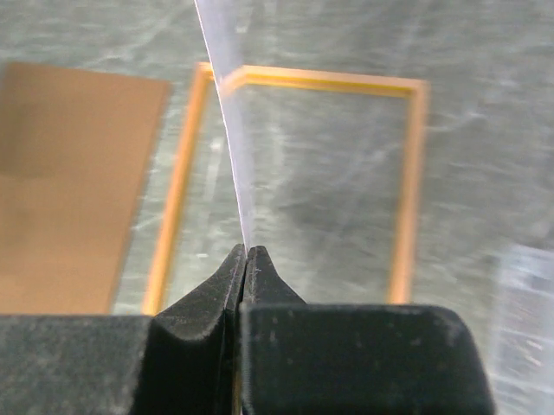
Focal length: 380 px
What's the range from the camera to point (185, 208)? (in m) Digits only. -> 0.539
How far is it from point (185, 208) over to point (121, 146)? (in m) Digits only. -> 0.147
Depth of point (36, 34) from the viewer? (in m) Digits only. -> 0.628
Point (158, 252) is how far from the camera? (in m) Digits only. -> 0.522
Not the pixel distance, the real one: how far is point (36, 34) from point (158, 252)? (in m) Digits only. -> 0.454
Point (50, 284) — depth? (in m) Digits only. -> 0.538
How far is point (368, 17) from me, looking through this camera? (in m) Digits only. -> 0.567
